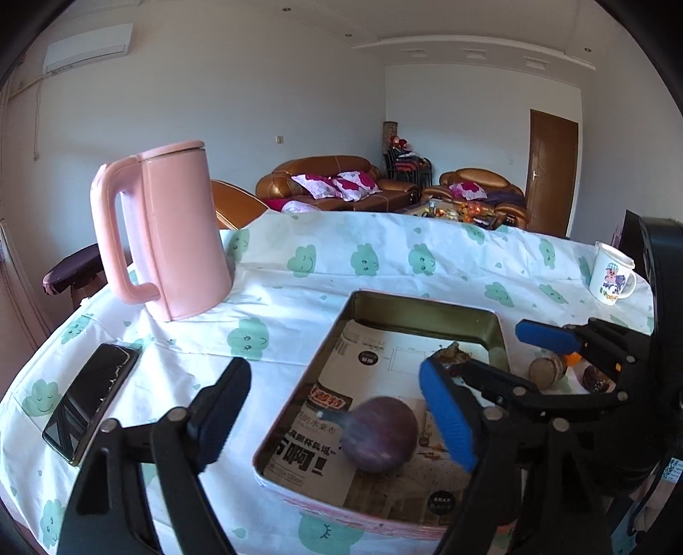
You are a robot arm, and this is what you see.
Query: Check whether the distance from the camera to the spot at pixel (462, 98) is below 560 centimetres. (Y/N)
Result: Y
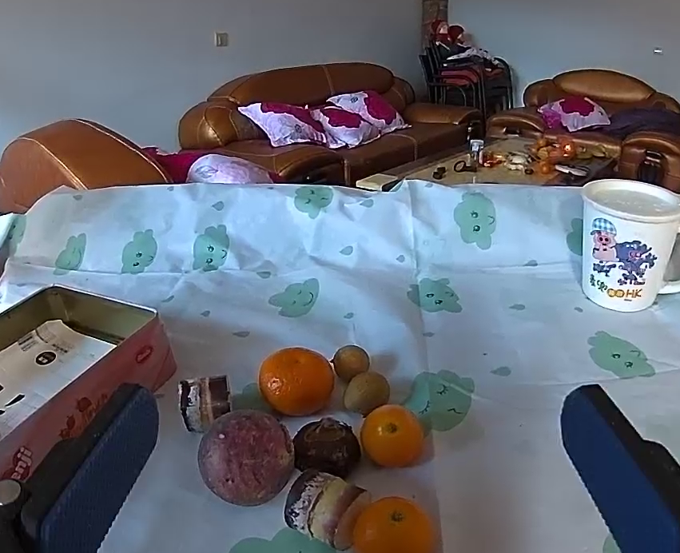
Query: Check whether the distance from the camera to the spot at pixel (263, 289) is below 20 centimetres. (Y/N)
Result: N
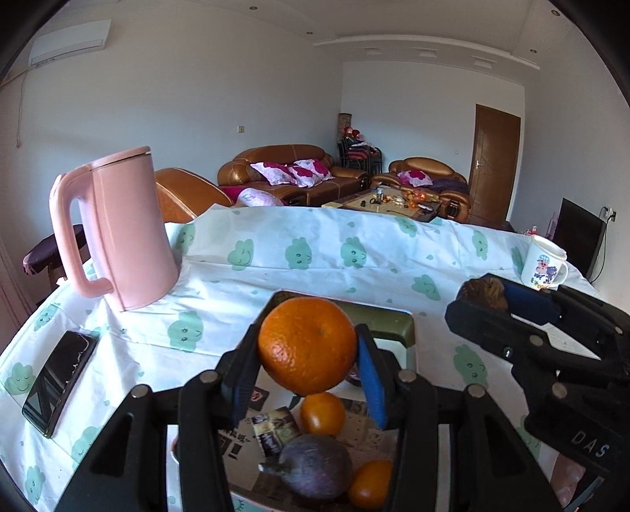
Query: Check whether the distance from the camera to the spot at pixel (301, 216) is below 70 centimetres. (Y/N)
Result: Y
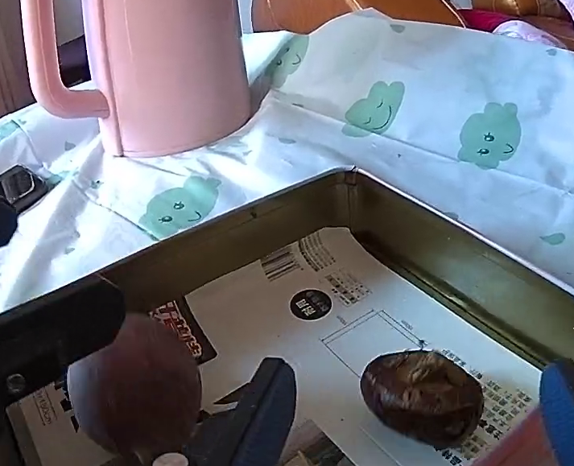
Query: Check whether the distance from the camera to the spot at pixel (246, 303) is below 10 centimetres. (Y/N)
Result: N
